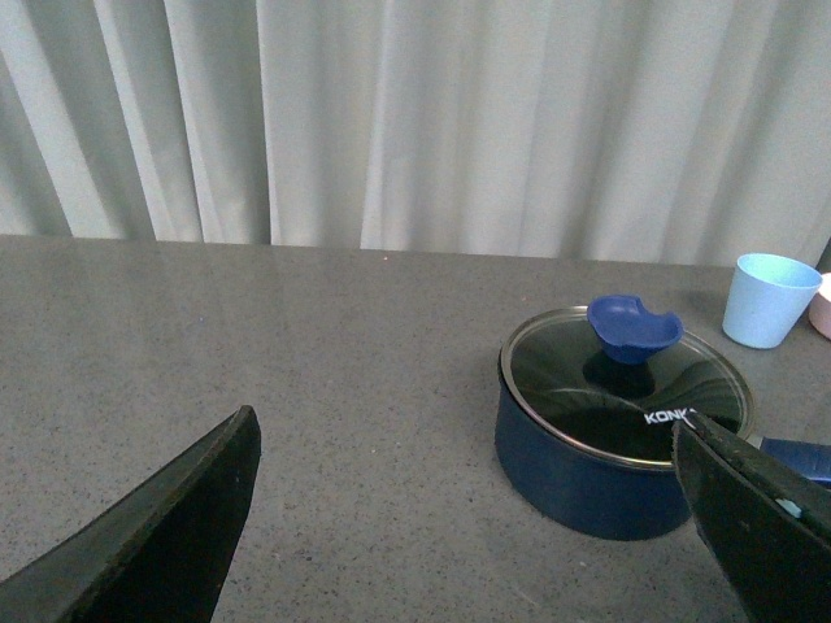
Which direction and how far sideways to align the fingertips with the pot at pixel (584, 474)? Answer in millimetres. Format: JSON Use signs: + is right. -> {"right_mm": 97}
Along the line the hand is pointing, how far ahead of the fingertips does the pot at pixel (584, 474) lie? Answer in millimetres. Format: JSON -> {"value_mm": 150}
